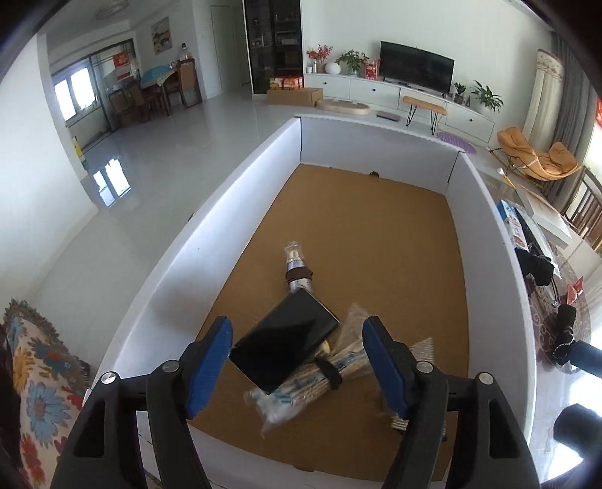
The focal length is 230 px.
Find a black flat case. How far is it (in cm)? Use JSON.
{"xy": [286, 338], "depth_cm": 14.2}
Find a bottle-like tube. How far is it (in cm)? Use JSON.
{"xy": [297, 271], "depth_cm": 24.7}
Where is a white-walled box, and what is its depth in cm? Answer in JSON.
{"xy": [260, 158], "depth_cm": 26.5}
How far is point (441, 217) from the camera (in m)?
0.31
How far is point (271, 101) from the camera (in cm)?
242.6
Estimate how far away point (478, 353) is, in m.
0.17
